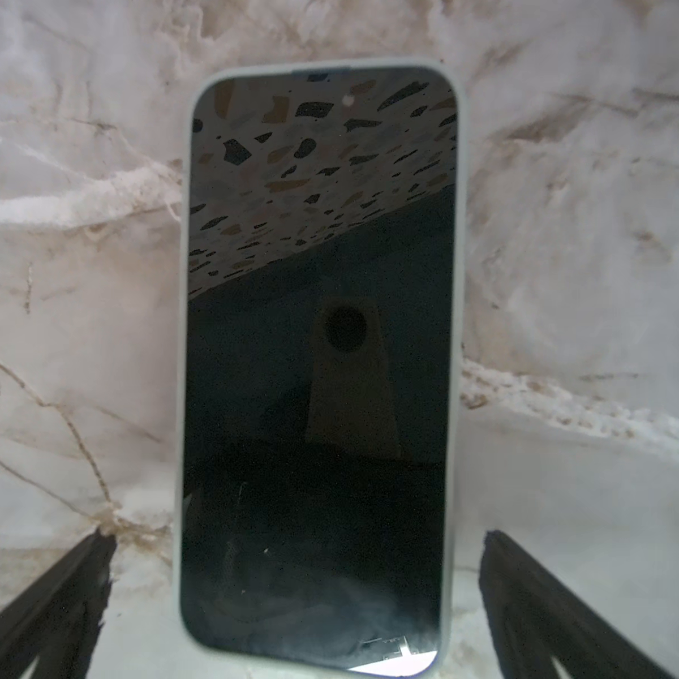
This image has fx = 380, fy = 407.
Can you tell me how I should move the hand, sideways, vertically and forward or back, to get to the phone located at (321, 286)? Answer: Right: 0.008 m, up: 0.052 m, forward: 0.036 m.
